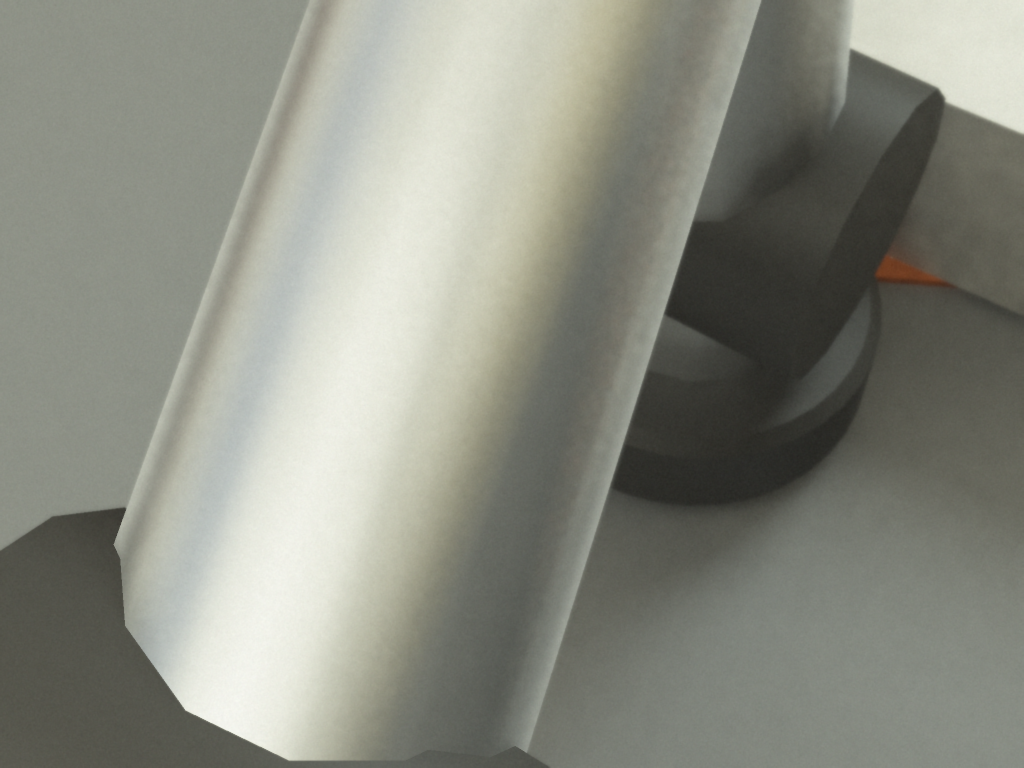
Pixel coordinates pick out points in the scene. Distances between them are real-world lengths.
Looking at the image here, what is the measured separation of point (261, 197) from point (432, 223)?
2.9 centimetres

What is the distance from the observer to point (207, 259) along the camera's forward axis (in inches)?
23.01

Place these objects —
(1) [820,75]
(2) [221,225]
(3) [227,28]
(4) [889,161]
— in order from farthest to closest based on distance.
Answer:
(3) [227,28]
(2) [221,225]
(4) [889,161]
(1) [820,75]

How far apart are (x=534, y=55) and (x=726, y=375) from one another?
0.925 ft

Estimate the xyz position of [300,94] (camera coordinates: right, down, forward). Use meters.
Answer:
(-0.030, -0.040, 0.254)

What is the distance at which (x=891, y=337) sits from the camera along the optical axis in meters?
0.570

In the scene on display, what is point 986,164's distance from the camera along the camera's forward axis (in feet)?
1.741

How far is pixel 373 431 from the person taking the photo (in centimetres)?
23.3

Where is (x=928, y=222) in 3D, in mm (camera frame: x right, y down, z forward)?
(129, -50, 562)

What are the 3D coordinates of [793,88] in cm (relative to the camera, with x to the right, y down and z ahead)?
(6.1, -6.4, 39.7)

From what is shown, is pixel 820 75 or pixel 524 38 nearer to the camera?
pixel 524 38

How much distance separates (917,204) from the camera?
55.9 cm

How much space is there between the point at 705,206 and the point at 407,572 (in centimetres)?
22.6

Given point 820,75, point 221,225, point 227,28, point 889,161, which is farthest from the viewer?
point 227,28

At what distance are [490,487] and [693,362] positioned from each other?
277 millimetres

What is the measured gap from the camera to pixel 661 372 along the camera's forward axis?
516 millimetres

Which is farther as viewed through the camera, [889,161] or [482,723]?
[889,161]

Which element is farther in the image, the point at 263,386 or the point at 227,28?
the point at 227,28

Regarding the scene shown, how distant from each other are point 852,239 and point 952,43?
208mm

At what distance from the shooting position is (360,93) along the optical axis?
9.66 inches

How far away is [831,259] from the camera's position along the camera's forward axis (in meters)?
0.440

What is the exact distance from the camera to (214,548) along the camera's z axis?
0.233m

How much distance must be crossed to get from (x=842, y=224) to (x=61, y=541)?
240 mm
